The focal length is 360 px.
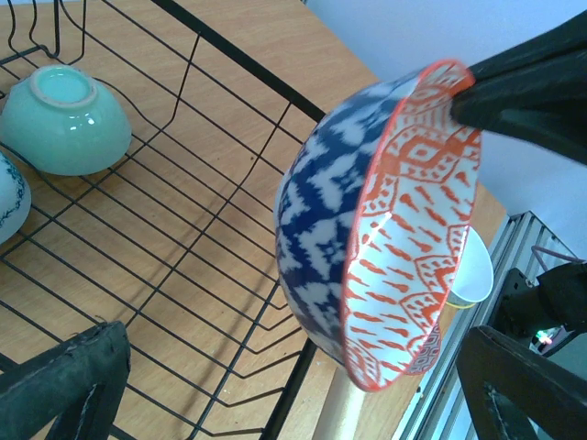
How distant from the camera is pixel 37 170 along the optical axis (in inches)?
13.64

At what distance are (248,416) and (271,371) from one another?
47mm

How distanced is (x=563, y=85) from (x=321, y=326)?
0.109 metres

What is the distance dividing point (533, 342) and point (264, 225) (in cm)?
46.5

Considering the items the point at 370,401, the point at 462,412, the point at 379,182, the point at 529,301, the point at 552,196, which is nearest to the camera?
the point at 379,182

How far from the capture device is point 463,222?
16.7cm

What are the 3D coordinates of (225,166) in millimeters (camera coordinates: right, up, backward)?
(-86, 67, -472)

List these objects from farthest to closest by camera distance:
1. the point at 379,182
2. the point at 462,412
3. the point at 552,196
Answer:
1. the point at 552,196
2. the point at 462,412
3. the point at 379,182

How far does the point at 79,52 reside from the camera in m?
0.460

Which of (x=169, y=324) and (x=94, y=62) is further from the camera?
(x=94, y=62)

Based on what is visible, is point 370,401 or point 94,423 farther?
point 370,401

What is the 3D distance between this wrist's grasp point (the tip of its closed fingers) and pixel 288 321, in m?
0.317

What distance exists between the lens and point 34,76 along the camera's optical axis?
0.324 metres

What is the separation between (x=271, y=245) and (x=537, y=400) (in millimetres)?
381

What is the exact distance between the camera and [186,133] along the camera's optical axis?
1.548 feet

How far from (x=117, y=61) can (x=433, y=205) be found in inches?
18.88

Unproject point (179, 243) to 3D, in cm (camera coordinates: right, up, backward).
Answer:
(-11.9, -2.8, -38.5)

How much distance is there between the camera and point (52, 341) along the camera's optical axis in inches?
11.70

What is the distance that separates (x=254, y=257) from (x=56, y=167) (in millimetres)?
222

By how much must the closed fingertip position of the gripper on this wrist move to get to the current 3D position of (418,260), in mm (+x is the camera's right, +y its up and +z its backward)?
(62, 12, -80)

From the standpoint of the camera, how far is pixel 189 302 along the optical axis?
1.188 ft

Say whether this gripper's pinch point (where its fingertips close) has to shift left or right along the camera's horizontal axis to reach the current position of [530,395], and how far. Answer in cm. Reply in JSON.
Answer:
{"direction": "right", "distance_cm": 4.4}

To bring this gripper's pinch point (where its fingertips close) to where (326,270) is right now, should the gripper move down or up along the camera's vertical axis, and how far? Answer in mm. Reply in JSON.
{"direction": "up", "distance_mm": 21}

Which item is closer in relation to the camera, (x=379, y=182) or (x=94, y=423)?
(x=94, y=423)

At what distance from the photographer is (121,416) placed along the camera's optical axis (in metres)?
0.293

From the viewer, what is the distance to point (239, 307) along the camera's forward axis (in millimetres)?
383

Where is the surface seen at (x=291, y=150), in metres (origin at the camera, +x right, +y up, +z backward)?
(0.001, 0.101, -0.545)
